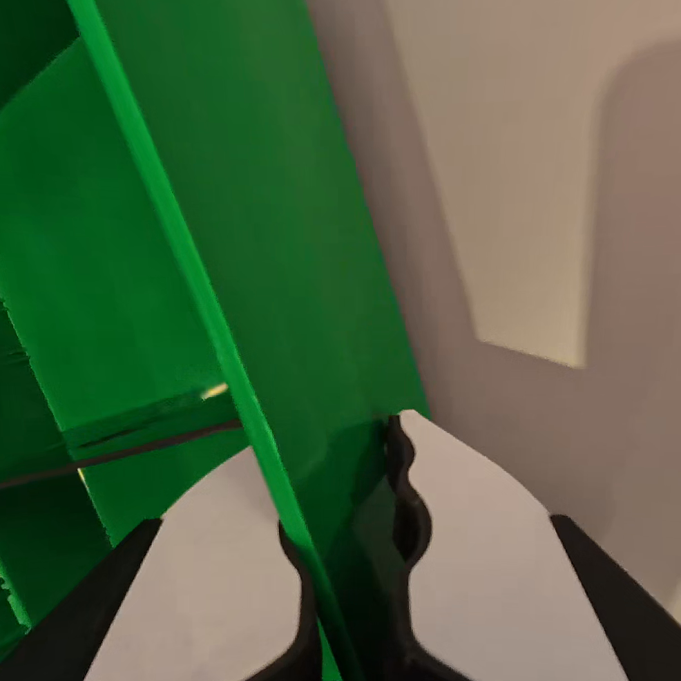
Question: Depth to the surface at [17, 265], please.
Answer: 22.8 cm

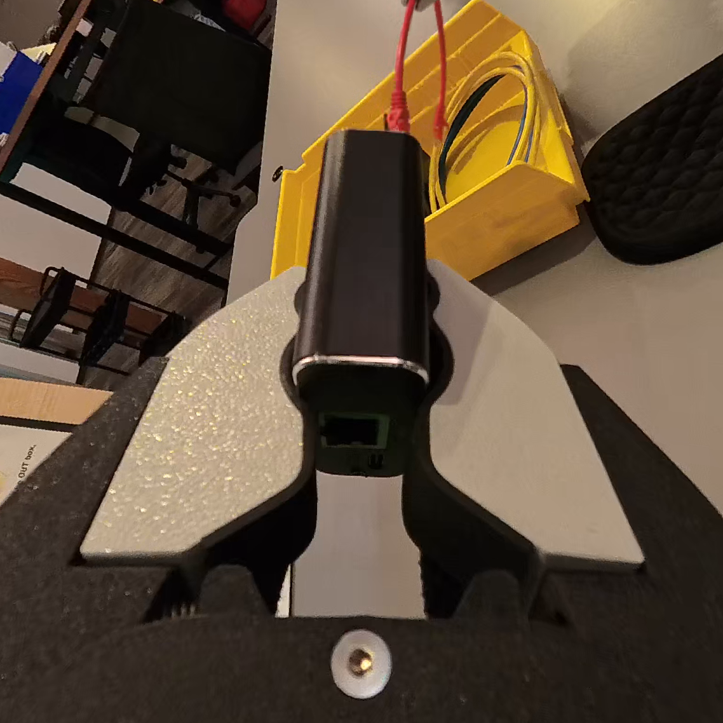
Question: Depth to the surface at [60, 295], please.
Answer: 235.3 cm

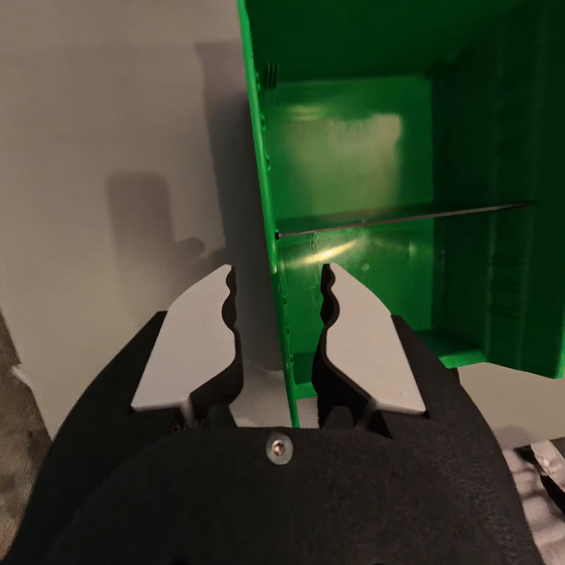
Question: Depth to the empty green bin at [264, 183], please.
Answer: 12.9 cm

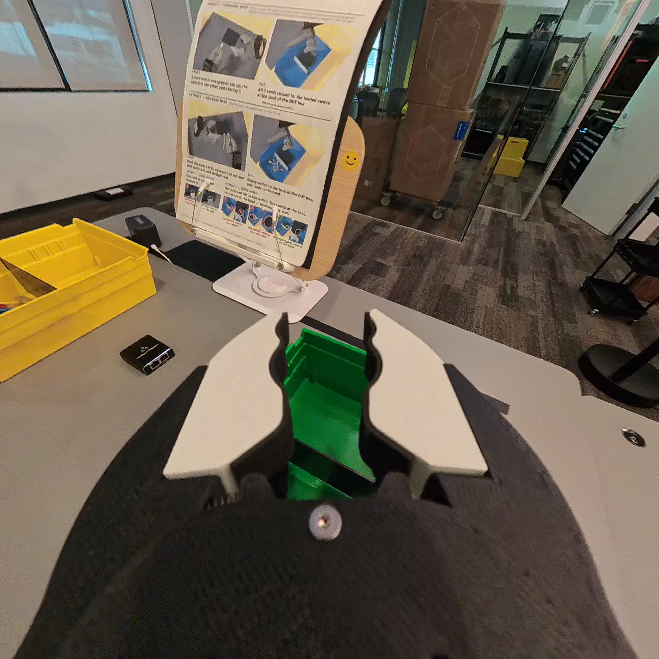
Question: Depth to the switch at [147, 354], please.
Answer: 44.7 cm

